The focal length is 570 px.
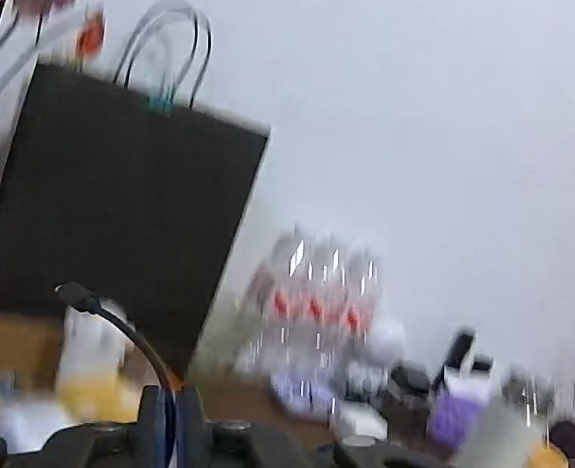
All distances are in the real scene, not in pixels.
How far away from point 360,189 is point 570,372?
0.799 meters

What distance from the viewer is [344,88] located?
2.453 ft

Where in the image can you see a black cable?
(131, 337)

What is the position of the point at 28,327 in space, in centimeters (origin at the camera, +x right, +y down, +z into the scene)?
(-24.8, 9.1, 50.5)

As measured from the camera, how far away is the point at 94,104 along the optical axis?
53.3 centimetres

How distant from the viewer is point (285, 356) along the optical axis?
79.4 cm

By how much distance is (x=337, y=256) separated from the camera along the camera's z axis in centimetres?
80.3

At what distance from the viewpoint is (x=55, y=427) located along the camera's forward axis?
408 mm

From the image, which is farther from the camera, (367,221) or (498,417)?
(367,221)

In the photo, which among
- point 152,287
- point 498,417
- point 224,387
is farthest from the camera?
point 224,387

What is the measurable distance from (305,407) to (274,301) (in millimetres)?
145

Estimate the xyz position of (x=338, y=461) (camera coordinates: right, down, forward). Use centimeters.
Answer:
(1.0, 3.9, 9.3)

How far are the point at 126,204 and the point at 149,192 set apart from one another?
0.027 metres

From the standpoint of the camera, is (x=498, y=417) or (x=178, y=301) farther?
(x=178, y=301)

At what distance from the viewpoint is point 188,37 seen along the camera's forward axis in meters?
0.642

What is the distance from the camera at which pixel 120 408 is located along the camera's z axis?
467 mm

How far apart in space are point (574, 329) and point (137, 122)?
105.3cm

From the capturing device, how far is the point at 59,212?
537 millimetres
